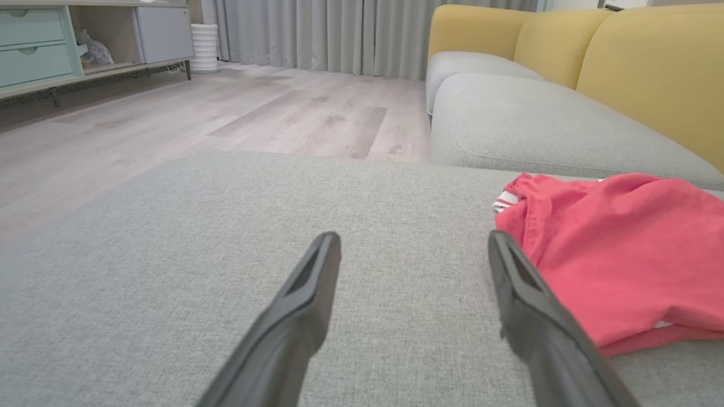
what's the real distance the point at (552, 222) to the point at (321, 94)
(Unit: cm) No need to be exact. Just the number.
263
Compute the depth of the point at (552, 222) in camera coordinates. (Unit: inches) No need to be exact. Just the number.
10
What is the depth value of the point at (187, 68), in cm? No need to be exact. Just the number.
284
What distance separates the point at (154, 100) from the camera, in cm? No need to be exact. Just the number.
226
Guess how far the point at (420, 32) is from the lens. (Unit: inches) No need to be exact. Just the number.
136
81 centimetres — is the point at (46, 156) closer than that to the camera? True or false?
false
